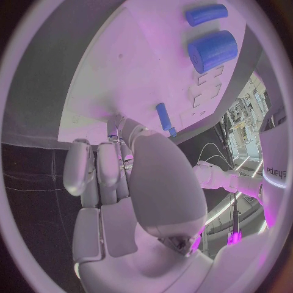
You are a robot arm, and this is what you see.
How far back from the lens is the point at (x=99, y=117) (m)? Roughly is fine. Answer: about 0.14 meters
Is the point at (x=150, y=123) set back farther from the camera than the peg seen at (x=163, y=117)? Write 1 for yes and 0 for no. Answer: 1
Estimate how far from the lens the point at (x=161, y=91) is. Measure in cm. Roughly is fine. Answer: about 13 centimeters
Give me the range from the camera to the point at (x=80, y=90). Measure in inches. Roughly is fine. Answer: about 3 inches
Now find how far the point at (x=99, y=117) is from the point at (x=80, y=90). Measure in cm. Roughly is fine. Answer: about 6 centimeters
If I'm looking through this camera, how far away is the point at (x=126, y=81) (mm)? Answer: about 96 millimeters
